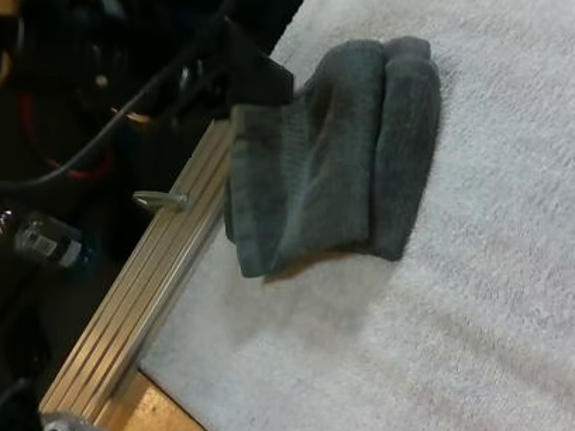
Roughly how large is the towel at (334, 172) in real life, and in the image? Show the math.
True size ~ 14.8 cm
Opposite edges: (327, 53), (339, 251)
Size in the image = sqrt((339 - 327)**2 + (251 - 53)**2) = 198 px
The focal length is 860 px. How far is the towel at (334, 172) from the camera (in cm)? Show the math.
Depth = focal length * true size / size in the image = 860 * 14.8 / 198 = 64.3 cm
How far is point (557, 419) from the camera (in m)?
0.427
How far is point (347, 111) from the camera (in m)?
0.602
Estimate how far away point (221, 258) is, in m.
0.691
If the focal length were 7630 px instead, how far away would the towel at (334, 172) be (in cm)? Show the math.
Depth = focal length * true size / size in the image = 7630 * 14.8 / 198 = 570.3 cm
